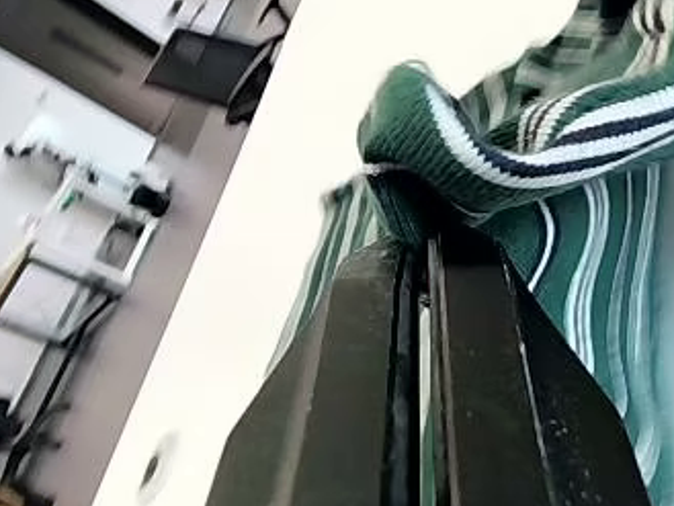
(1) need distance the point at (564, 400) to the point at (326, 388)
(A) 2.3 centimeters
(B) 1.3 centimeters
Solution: (A)
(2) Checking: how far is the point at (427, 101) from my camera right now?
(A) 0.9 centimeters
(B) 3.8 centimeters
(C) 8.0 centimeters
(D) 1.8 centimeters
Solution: (C)
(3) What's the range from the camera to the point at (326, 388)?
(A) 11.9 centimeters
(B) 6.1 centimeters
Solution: (B)
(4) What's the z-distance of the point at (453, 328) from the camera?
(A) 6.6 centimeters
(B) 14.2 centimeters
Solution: (A)
